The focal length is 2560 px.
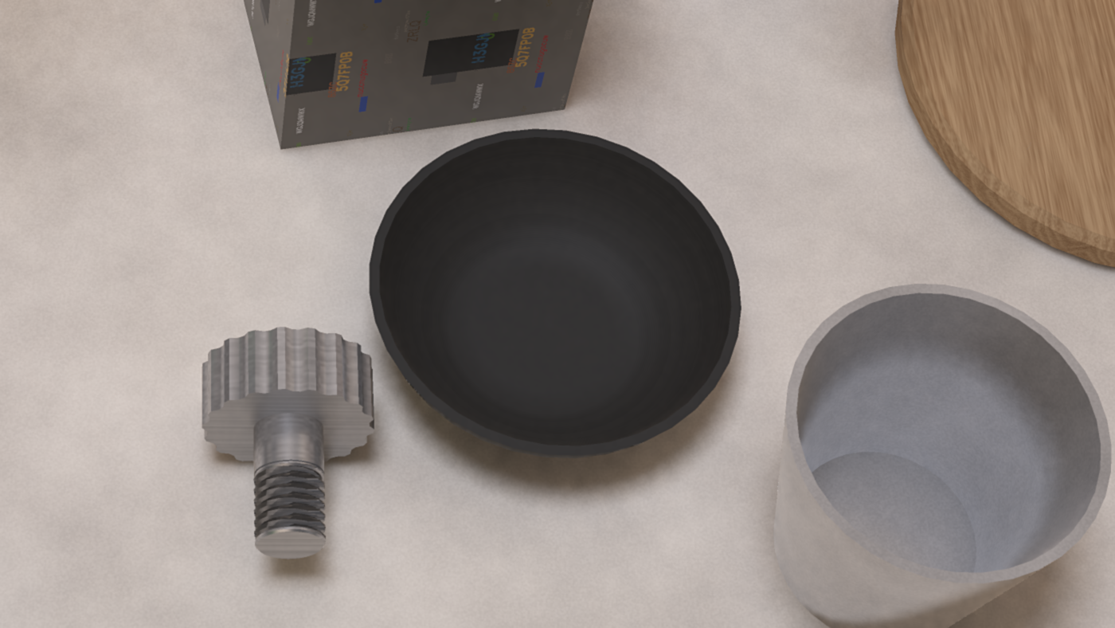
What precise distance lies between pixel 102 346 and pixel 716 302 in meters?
0.18

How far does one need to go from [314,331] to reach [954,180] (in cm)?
23.0

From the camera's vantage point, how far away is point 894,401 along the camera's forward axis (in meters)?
0.74

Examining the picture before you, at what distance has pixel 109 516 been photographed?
720mm

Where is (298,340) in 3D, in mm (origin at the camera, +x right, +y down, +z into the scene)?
(-71, 7, 703)

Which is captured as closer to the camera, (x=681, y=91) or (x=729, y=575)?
(x=729, y=575)

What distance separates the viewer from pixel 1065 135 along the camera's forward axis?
81.7 centimetres

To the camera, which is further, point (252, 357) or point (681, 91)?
point (681, 91)

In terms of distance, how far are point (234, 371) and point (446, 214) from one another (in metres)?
0.10

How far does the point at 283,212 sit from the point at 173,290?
1.70 inches

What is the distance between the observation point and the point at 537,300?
0.77 m

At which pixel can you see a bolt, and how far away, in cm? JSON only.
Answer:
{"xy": [287, 423], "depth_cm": 70.5}

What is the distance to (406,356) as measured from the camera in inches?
28.98

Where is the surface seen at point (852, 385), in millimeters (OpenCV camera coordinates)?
(84, 20, 731)

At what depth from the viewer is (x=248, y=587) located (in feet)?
2.35

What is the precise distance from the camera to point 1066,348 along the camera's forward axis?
2.309 feet

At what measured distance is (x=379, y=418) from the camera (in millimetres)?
747

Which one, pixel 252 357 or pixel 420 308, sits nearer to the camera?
pixel 252 357
